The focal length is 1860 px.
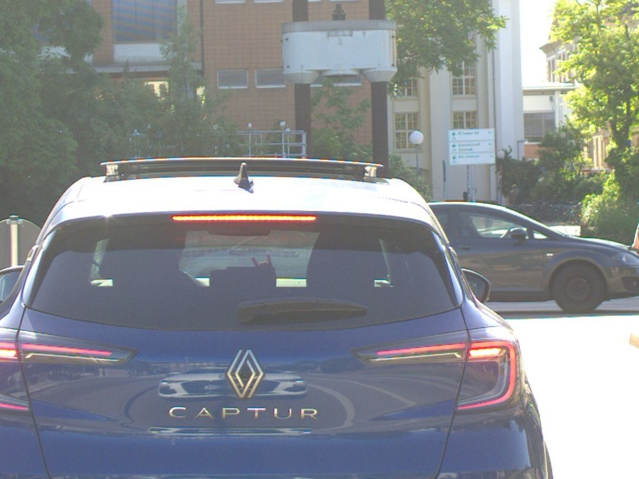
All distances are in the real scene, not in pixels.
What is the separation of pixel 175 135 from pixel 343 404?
37.6m

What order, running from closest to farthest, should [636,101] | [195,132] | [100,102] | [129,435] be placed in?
[129,435], [195,132], [100,102], [636,101]

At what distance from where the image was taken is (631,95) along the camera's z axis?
76.2 meters

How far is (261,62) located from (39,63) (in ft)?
87.5

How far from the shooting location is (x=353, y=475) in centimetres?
488

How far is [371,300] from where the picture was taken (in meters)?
4.97

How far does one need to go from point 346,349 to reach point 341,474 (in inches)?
12.9

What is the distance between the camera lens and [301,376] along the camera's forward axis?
488cm

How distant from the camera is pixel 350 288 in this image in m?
5.10

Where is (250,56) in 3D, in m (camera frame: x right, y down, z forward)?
(-2.95, -7.76, 79.33)

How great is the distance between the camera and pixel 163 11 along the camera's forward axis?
79420 mm

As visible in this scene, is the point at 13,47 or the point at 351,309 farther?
the point at 13,47

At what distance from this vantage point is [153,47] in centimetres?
7955

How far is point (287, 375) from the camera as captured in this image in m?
4.87

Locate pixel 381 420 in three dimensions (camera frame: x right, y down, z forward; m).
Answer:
(0.16, 0.47, 4.90)

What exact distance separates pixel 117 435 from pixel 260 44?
246ft

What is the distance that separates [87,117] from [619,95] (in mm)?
27793

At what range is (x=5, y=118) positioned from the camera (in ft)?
203

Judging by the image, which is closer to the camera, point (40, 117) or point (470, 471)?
point (470, 471)

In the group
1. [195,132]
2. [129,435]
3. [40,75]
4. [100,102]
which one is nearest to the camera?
[129,435]

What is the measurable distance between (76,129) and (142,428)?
164 feet

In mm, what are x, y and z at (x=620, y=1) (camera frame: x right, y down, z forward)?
(12747, -10023, 78848)
